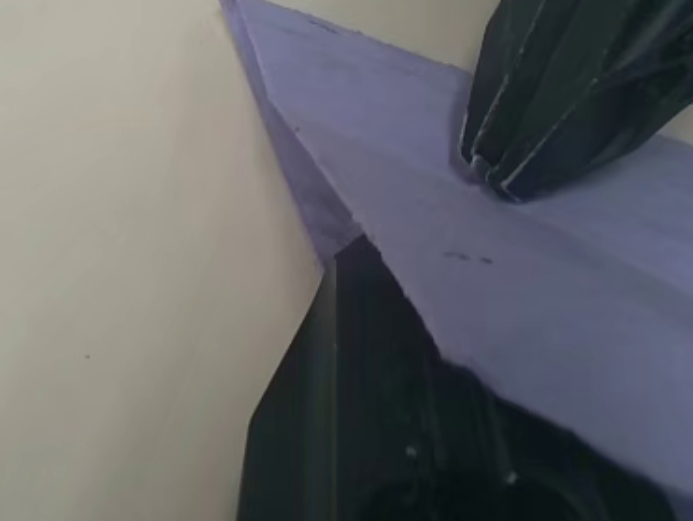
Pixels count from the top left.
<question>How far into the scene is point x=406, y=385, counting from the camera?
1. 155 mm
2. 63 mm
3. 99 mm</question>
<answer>2</answer>
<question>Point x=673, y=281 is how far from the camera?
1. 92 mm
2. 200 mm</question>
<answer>1</answer>
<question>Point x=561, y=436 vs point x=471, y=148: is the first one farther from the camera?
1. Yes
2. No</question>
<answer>2</answer>
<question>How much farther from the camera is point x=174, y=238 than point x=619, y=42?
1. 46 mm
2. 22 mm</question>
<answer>2</answer>
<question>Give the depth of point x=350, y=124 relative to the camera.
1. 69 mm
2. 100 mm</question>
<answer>2</answer>
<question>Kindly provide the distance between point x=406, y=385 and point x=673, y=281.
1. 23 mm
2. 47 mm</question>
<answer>2</answer>
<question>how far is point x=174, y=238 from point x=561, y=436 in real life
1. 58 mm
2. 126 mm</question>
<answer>1</answer>
